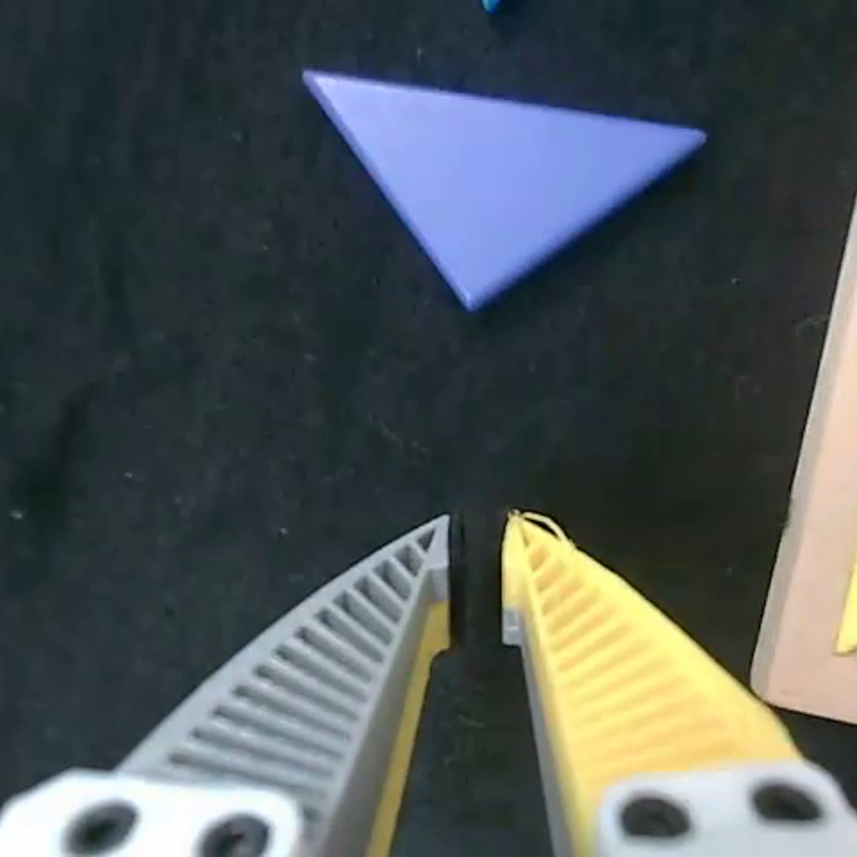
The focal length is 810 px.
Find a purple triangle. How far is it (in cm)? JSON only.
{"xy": [491, 170], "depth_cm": 12.8}
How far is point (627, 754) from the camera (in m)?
0.084
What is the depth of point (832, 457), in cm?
13.3
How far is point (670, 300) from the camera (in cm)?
13.7
